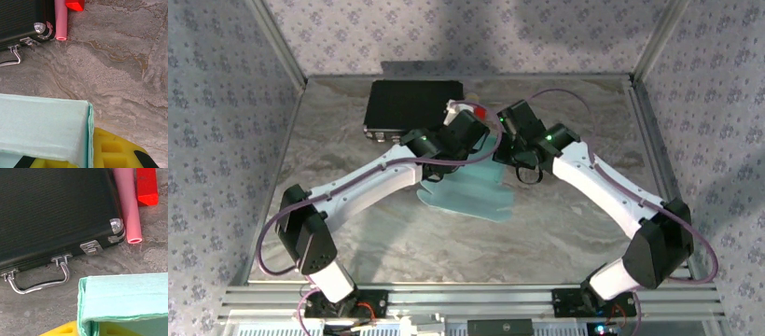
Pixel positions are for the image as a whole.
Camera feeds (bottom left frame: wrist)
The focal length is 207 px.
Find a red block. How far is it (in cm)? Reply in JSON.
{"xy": [147, 185], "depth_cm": 31.6}
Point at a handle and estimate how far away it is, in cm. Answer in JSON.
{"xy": [40, 286], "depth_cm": 33.8}
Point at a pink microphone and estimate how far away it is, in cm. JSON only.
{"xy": [126, 192], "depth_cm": 32.2}
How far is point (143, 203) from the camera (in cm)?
33.2
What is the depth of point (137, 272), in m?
0.308
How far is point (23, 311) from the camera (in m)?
0.344
